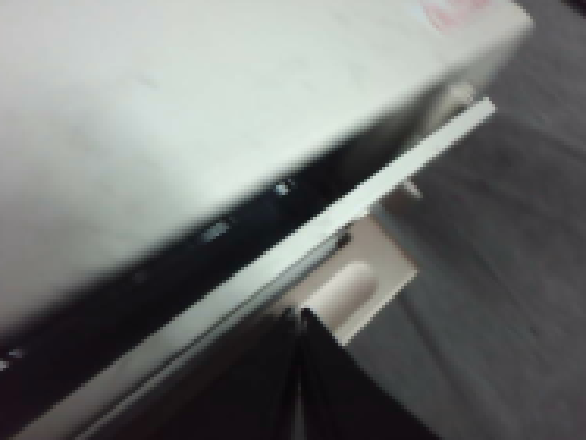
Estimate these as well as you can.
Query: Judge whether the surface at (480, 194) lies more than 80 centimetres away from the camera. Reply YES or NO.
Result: NO
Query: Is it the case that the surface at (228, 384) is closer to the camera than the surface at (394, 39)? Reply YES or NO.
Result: YES
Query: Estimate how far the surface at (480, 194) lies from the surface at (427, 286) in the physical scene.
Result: 12.8 centimetres
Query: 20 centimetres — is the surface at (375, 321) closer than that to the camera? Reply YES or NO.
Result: NO
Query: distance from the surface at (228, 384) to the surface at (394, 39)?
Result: 14.6 centimetres
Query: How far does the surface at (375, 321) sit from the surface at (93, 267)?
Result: 27.0 centimetres
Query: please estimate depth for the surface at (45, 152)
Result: 11.5 centimetres
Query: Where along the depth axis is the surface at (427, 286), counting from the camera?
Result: 37.1 centimetres
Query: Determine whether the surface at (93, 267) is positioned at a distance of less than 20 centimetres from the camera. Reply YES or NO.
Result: YES
